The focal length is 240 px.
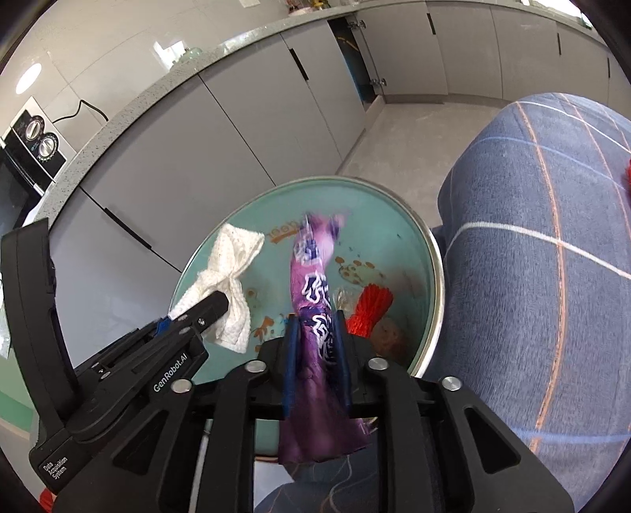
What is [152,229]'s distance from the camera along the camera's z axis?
0.471 m

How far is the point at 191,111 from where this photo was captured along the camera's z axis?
46.3 centimetres

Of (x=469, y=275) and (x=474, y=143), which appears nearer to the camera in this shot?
(x=469, y=275)

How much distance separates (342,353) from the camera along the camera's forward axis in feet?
0.285

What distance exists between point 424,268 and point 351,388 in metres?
0.095

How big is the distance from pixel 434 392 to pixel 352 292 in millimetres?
261

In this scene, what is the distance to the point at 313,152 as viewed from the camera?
89.3 cm

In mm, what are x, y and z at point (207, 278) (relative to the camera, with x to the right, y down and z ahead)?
(-80, 15, 174)

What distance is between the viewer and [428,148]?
1.042 metres

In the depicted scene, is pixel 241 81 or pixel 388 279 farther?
pixel 241 81

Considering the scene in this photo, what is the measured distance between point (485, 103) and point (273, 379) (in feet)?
5.892

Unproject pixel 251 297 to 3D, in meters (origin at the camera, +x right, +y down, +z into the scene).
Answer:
(-0.073, 0.046, 0.282)

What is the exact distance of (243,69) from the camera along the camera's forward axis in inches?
20.86

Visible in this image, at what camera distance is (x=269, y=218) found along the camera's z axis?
0.246 m

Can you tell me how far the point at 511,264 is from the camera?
85mm

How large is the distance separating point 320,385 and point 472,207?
0.405ft

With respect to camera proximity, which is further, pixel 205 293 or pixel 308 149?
pixel 308 149
